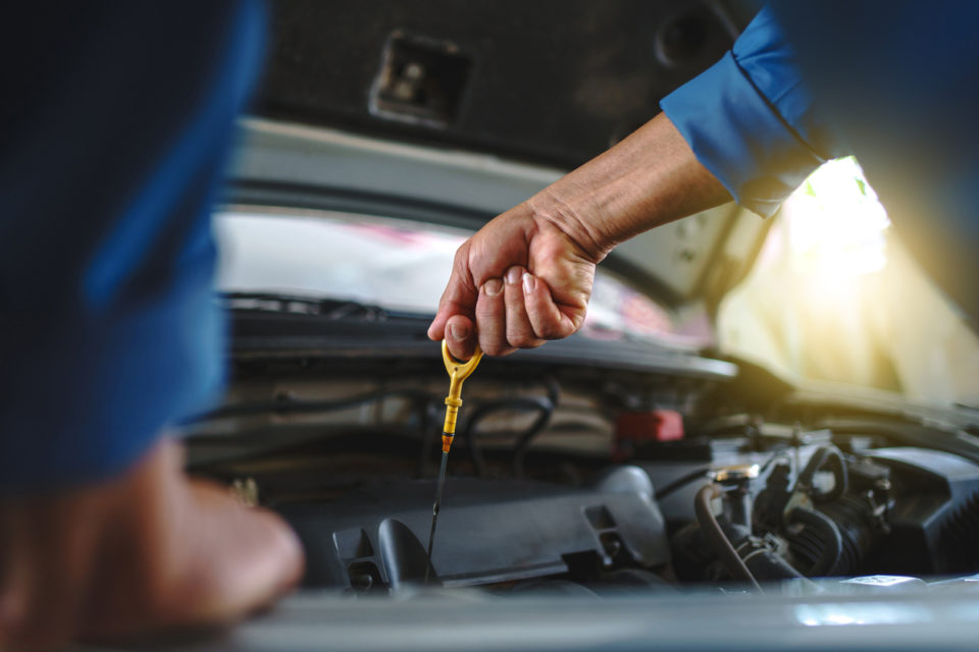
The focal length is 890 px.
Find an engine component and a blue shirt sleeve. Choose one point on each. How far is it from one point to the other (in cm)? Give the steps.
Engine component: pixel (482, 531), depth ~ 76.4 cm
Blue shirt sleeve: pixel (754, 119), depth ~ 72.0 cm
Difference in the image plane ~ 40.9 cm
Depth difference = 76.4 - 72.0 = 4.4 cm
Straight-line distance = sqrt(difference in the image plane**2 + depth difference**2) = sqrt(40.9**2 + 4.4**2) = 41.1 cm
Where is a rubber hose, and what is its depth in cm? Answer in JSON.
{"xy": [720, 536], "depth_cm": 73.6}
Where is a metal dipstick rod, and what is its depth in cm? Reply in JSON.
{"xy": [450, 428], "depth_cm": 72.4}
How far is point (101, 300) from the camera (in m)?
0.36
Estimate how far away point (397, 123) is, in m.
1.12
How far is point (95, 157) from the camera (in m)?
0.36
